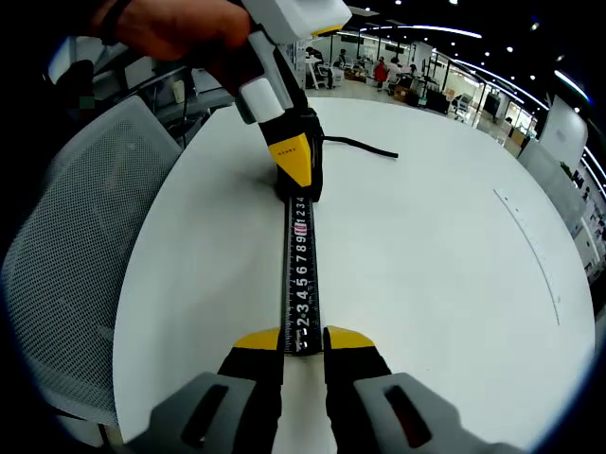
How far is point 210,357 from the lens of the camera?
0.372 feet

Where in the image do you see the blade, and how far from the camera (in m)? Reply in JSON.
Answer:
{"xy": [301, 273], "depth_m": 0.147}

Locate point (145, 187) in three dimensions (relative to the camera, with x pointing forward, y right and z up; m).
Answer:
(0.228, -0.247, 0.070)

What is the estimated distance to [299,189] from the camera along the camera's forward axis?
19.5 cm

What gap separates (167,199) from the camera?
0.215 metres

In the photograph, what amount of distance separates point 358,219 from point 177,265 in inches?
7.18

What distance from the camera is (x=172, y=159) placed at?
0.288 meters

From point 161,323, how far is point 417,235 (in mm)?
256

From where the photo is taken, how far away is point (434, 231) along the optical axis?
7.49 inches

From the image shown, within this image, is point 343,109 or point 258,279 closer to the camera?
point 258,279

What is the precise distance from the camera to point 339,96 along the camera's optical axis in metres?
3.111

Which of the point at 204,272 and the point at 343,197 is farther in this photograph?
the point at 343,197

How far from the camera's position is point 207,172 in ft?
0.813

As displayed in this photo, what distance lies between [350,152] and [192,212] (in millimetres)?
233

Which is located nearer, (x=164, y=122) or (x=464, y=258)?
(x=464, y=258)

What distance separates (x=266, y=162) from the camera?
258 millimetres

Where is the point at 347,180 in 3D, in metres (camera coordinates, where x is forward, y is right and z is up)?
(0.237, 0.051, 0.066)

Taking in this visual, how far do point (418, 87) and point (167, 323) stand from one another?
5278mm
